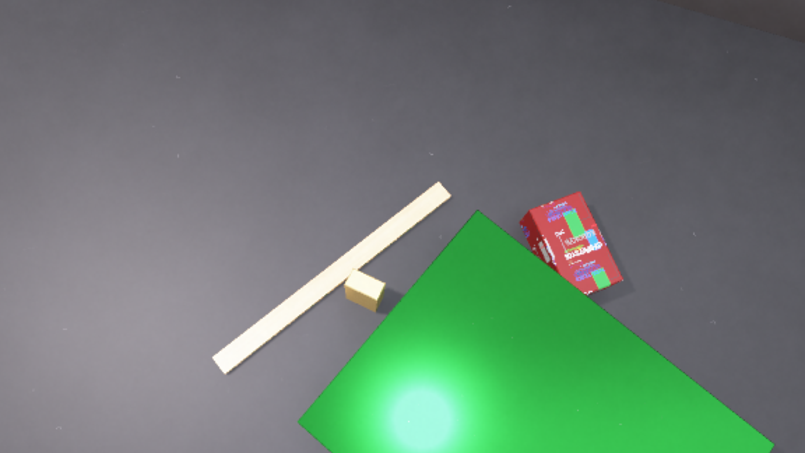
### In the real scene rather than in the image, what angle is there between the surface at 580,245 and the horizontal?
Roughly 0 deg

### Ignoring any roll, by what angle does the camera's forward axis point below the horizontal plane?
Roughly 73 deg

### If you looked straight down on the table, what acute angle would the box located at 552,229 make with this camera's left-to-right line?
Roughly 68 deg

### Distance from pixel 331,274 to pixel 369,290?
Roughly 2.5in

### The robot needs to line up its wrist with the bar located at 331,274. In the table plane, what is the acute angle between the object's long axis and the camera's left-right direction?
Roughly 40 deg

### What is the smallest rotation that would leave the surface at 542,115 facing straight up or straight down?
Roughly 0 deg

